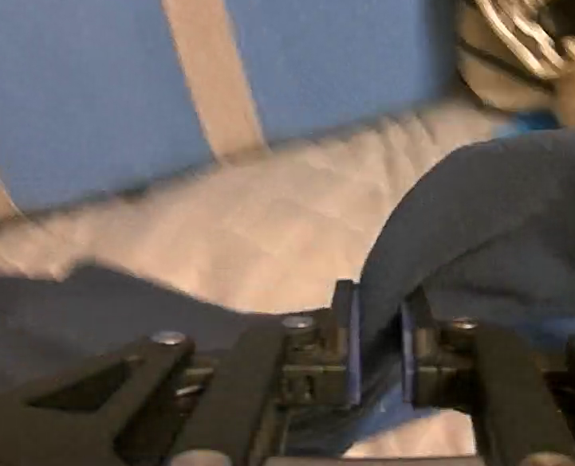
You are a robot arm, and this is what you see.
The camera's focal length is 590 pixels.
**Question:** Which is closer to where the photo was taken from, the spot at x=45, y=139 or the spot at x=345, y=340? Answer in a sentence.
**Answer:** The spot at x=345, y=340 is closer to the camera.

**Question:** Which is closer to where the photo was taken from, the spot at x=395, y=156 or the spot at x=232, y=441? Answer in a sentence.
**Answer:** The spot at x=232, y=441 is closer to the camera.

**Question:** Which is closer to where the photo was taken from, the spot at x=320, y=380 or the spot at x=259, y=56? Answer in a sentence.
**Answer:** The spot at x=320, y=380 is closer to the camera.

**Question:** Estimate the distance that separates the spot at x=45, y=139 and the spot at x=232, y=441. Tell me briefly.
**Answer:** approx 40.1 cm

**Question:** What distance is the spot at x=376, y=139 from the camera at? Answer in a sentence.
**Answer:** I'd estimate 44.2 cm.

**Question:** how far away is the spot at x=259, y=56 from the spot at x=320, y=380
Tell me briefly.
**Answer:** About 34.0 cm.

**Question:** What is the Euclidean distance between the spot at x=376, y=139 and the spot at x=345, y=340? Answer in a sentence.
**Answer:** I'd say 35.5 cm.

